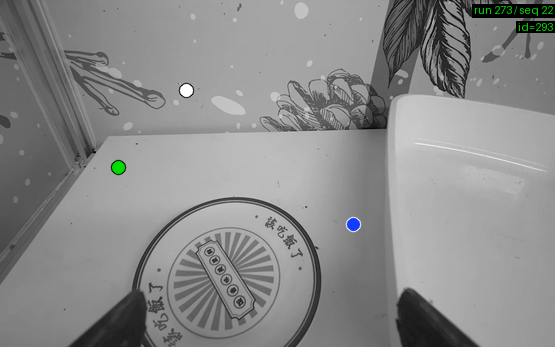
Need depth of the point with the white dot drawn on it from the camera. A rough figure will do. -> It's about 44 centimetres away.
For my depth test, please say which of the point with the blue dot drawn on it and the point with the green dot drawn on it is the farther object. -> The point with the green dot drawn on it sits farther back.
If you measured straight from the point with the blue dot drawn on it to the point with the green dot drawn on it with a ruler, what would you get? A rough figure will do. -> Roughly 36 centimetres in a straight line.
